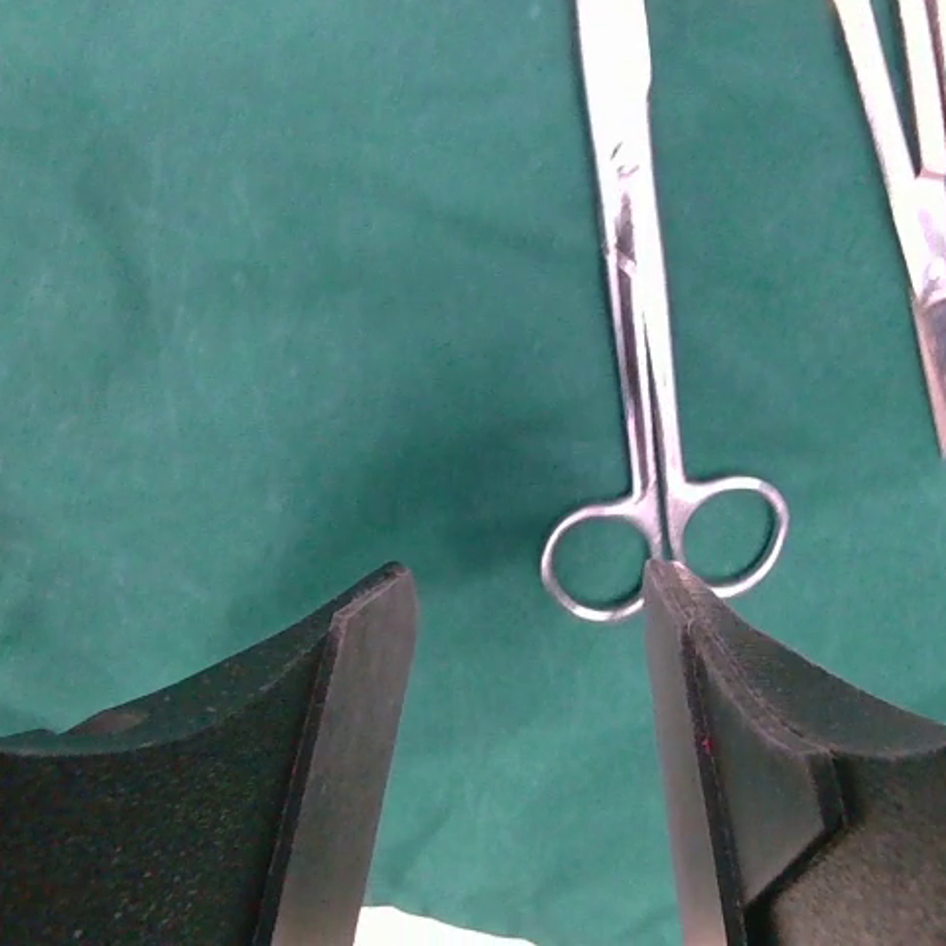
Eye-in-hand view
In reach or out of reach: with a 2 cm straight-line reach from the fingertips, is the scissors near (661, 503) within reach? No.
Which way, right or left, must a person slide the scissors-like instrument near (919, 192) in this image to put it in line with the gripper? left
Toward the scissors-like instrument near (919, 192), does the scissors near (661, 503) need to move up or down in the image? up
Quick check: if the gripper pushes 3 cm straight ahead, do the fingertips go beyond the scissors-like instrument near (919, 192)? No.
